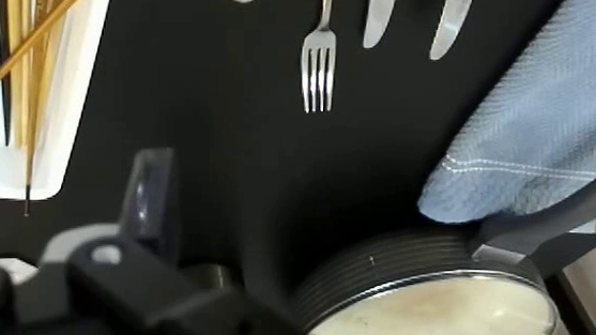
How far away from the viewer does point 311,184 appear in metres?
0.668

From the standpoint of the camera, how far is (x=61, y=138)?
0.523 metres

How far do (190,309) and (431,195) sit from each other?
0.616 meters

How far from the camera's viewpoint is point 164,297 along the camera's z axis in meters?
0.104

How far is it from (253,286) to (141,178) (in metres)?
0.637

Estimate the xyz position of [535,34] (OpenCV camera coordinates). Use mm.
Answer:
(172, -97, 577)

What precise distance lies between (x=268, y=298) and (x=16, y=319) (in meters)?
0.691

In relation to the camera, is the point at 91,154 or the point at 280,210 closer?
the point at 91,154

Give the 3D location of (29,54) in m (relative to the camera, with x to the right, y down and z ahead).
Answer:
(-0.173, -0.073, 0.491)

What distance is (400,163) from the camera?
66.6 centimetres

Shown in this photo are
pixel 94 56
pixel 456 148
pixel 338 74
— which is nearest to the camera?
pixel 94 56

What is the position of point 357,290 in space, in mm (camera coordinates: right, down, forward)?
(54, 111, 733)

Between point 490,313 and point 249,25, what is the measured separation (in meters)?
0.424

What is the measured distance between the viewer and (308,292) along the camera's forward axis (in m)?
0.766

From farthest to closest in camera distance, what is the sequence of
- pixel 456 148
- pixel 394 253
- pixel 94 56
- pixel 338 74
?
pixel 394 253
pixel 456 148
pixel 338 74
pixel 94 56

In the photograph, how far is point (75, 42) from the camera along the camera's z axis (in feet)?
1.552

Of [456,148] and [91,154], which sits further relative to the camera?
[456,148]

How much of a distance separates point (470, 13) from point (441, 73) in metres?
0.057

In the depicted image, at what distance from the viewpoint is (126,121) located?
57.2 centimetres

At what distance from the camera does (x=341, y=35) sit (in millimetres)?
546

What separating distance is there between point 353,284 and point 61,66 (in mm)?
358

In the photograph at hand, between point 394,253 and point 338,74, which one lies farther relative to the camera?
point 394,253

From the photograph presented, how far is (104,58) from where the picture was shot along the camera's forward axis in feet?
1.721
